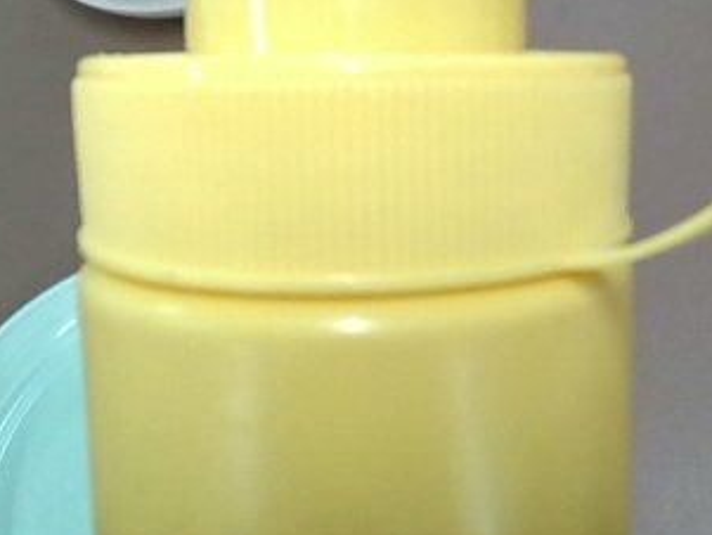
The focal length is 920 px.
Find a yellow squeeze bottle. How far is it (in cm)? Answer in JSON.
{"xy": [360, 458], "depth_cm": 8.2}
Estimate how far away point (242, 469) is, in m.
0.083
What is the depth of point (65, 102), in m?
0.470
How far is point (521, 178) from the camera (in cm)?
8.4
